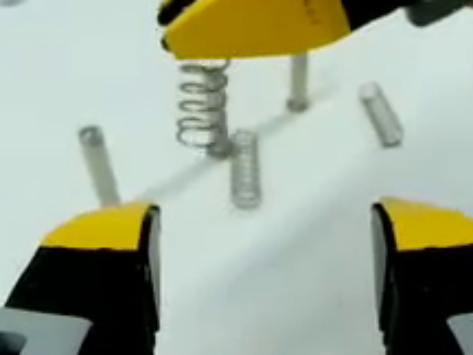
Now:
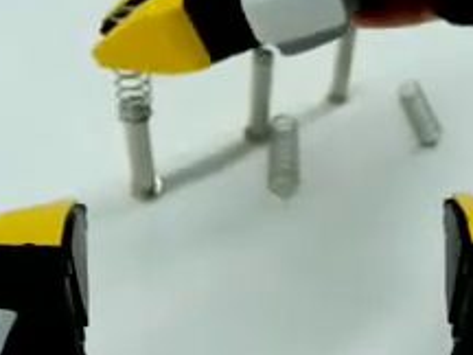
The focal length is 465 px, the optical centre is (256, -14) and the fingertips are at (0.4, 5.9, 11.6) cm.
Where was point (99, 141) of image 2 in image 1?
[65, 170]
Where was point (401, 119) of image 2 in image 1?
[363, 121]
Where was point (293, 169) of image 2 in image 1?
[255, 182]
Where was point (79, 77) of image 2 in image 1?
[50, 107]
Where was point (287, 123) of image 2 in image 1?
[247, 137]
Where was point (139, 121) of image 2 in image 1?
[97, 148]
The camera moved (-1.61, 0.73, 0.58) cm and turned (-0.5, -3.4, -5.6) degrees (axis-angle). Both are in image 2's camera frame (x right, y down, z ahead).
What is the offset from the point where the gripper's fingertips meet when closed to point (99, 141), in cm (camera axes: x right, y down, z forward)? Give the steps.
Same point in image 1: (65, 170)
Lens distortion: too large to triangulate
Depth ~ 24.8 cm
Right of the camera ~ -9.1 cm
Down from the camera ~ 8.9 cm
Offset = (right, down, depth) - fingertips = (-9.1, 8.9, 24.8) - (0.4, 5.9, 11.6) = (-9.5, 3.0, 13.2) cm
Would the fingertips close on that exact spot? no
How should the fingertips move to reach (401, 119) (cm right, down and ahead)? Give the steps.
Same point in image 1: (363, 121)
Lens distortion: too large to triangulate
Depth ~ 28.2 cm
Right of the camera ~ 9.4 cm
Down from the camera ~ 8.6 cm
Offset = (right, down, depth) - fingertips = (9.4, 8.6, 28.2) - (0.4, 5.9, 11.6) = (9.0, 2.7, 16.6) cm
Would the fingertips close on that exact spot? no
